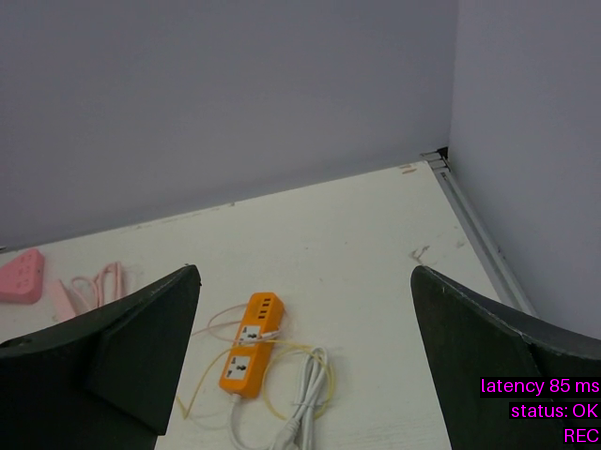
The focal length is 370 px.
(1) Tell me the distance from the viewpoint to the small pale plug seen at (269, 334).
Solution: 557 mm
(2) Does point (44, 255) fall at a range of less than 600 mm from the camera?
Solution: No
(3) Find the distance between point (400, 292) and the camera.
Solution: 594 mm
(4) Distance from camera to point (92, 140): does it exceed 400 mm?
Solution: Yes
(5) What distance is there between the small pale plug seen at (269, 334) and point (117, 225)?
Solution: 565 mm
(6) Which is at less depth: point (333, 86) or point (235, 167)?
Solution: Point (333, 86)
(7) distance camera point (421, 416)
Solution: 465 mm
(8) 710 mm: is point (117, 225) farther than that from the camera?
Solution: Yes
